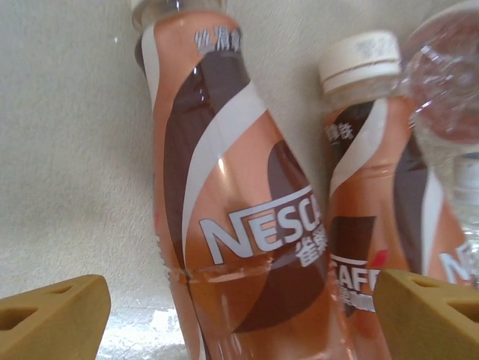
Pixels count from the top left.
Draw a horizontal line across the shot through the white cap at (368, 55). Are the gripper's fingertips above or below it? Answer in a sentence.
In the shot, the gripper's fingertips are below the white cap at (368, 55).
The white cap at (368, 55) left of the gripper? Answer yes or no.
No.
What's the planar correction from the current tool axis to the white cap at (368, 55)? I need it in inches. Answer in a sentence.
To line the gripper up with the white cap at (368, 55) in its own frame, it should move 2.0 in right and 2.6 in up.
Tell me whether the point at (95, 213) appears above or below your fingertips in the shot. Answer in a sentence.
The point at (95, 213) appears above the fingertips in the shot.
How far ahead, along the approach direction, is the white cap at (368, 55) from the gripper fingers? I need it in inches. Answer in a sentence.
Only counting the approach direction, the white cap at (368, 55) is forward of the fingertip plane by 2.2 in.
